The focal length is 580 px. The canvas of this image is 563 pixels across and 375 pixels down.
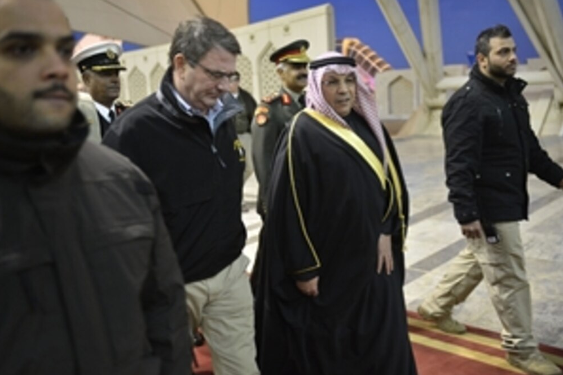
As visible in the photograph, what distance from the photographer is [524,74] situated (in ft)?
43.4

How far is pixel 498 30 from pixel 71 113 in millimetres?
2366

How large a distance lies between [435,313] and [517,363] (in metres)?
0.58

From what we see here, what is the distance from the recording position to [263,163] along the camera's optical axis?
3369mm

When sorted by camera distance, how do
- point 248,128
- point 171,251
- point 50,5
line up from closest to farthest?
point 50,5
point 171,251
point 248,128

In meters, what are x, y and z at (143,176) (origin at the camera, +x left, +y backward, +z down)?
(0.29, -1.22, -0.02)

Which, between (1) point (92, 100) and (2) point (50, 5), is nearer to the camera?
(2) point (50, 5)

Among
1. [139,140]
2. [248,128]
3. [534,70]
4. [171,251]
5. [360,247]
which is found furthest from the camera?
[534,70]

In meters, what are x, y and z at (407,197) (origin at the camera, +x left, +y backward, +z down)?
(-0.56, -2.60, 0.04)

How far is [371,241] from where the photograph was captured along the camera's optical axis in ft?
7.92

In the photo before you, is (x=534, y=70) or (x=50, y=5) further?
(x=534, y=70)

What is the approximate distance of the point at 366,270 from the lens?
2441 millimetres

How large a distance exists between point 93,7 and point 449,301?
16721 mm

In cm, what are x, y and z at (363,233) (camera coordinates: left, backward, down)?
(-34, -240, 19)

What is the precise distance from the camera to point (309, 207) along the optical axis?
2448mm

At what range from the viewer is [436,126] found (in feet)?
47.6

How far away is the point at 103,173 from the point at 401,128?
49.6 feet

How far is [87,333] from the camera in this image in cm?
103

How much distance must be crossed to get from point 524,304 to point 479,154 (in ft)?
2.43

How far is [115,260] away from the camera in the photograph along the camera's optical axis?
1.08 m

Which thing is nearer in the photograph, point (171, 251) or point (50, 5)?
point (50, 5)

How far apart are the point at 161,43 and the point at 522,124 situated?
62.2ft

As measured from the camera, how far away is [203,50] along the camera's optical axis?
6.59ft
